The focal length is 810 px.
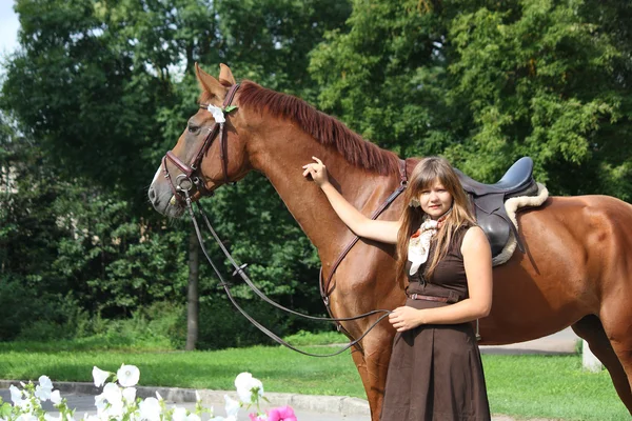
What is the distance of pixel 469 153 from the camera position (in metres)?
17.7

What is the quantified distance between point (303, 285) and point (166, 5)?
10458 mm

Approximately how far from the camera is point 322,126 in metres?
4.91

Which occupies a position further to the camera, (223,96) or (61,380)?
(61,380)

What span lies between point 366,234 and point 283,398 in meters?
5.81

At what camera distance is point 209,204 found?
19.5 m

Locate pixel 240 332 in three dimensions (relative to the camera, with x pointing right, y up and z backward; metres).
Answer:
(-1.97, -3.19, -21.30)

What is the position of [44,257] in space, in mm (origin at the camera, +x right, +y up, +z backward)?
(-7963, -1376, -23875)

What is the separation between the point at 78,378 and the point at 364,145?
29.0ft

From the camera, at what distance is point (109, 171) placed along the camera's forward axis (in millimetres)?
19203

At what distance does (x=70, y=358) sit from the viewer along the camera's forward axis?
52.7 ft

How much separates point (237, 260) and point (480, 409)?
68.1ft

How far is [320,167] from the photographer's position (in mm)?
4742

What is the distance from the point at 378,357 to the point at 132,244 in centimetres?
2058

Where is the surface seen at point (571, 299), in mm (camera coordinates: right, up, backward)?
(1498, -522, -4770)

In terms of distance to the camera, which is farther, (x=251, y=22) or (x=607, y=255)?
(x=251, y=22)

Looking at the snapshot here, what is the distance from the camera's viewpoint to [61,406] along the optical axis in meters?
3.17

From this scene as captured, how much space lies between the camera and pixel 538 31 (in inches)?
631

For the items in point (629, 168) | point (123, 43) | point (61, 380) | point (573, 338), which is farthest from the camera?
point (573, 338)

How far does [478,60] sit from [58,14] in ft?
31.6

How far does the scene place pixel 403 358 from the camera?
3891 millimetres

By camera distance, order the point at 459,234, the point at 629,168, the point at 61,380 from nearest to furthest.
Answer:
the point at 459,234 → the point at 61,380 → the point at 629,168

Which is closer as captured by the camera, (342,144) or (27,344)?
(342,144)
